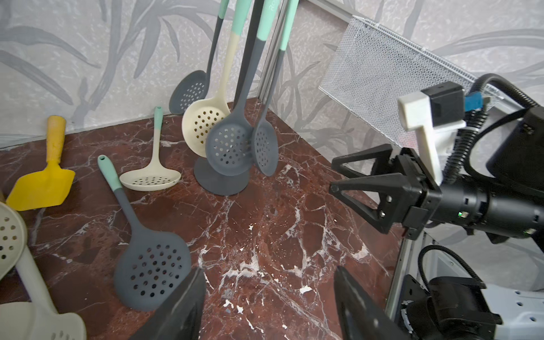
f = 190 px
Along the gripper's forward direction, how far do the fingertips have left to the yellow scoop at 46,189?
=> Roughly 0.207 m.
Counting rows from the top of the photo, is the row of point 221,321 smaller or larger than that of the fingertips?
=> Larger.
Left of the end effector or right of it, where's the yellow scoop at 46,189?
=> Left.
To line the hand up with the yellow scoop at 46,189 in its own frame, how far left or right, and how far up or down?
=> Left: 0.375 m and down: 0.084 m.
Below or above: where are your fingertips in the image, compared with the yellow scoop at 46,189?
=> Below.
